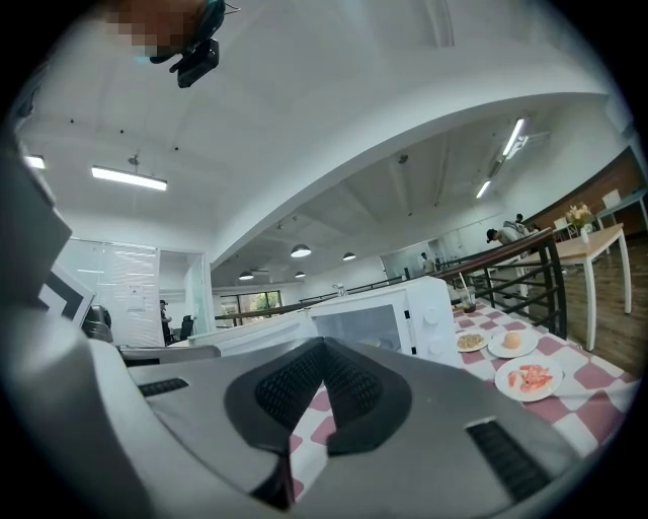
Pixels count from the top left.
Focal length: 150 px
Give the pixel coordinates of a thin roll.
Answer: thin roll not found
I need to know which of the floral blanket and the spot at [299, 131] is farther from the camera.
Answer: can't see any floral blanket
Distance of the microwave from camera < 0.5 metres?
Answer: no
